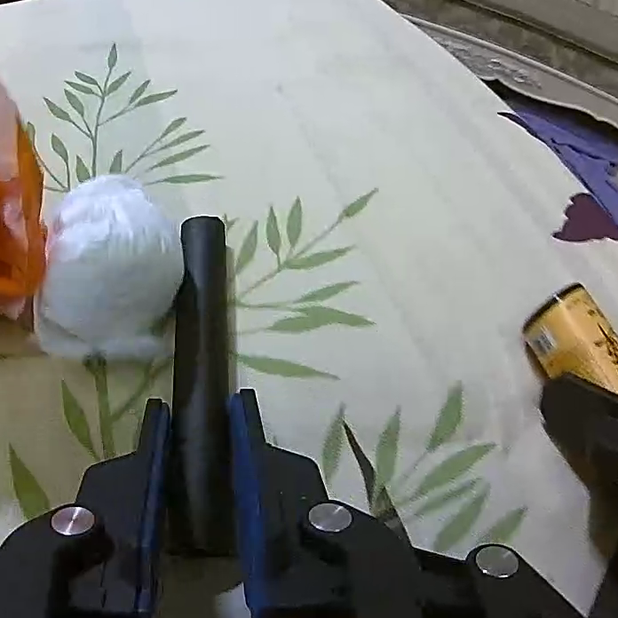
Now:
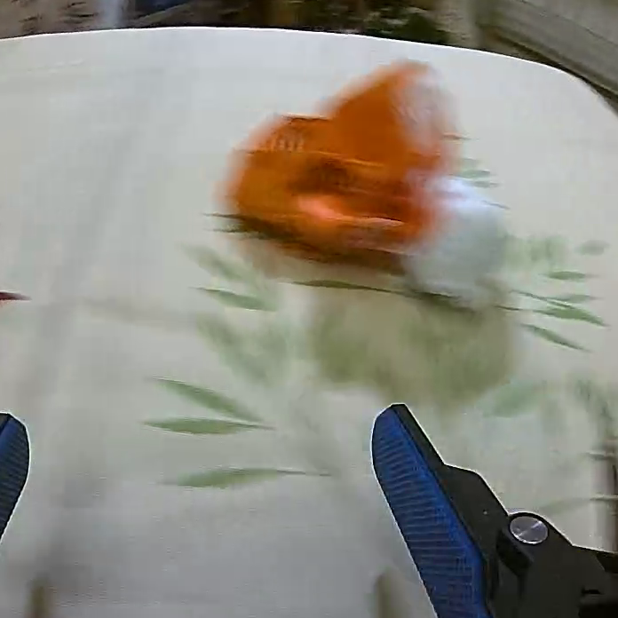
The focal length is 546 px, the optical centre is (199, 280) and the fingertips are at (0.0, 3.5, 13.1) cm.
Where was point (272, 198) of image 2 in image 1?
out of view
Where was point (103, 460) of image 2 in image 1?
out of view
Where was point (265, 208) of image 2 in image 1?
out of view
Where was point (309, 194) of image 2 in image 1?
out of view
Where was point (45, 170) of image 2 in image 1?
out of view
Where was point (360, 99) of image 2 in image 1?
out of view
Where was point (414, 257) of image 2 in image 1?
[38, 313]
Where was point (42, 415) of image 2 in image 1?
out of view
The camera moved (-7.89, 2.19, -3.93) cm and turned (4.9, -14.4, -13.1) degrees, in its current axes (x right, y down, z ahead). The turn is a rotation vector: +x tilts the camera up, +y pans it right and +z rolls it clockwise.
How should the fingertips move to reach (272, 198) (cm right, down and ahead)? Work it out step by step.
Same point in image 1: out of view, so can't triangulate
Estimated depth ~ 18.9 cm
Right of the camera = (x - centre x) * depth / focal length = (272 - 199) * 18.9 / 546 = 2.5 cm
Down from the camera = (y - centre y) * depth / focal length = (198 - 280) * 18.9 / 546 = -2.8 cm
Offset = (right, down, depth) - fingertips = (2.5, -2.8, 18.9) - (0.0, 3.5, 13.1) = (2.5, -6.3, 5.8) cm
Between the fingers? no
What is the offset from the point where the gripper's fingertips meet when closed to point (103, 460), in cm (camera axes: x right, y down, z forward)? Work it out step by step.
Same point in image 1: out of view, so can't triangulate
Estimated depth ~ 14.4 cm
Right of the camera ~ -2.7 cm
Down from the camera ~ 5.0 cm
Offset = (right, down, depth) - fingertips = (-2.7, 5.0, 14.4) - (0.0, 3.5, 13.1) = (-2.7, 1.5, 1.3) cm
Between the fingers? no
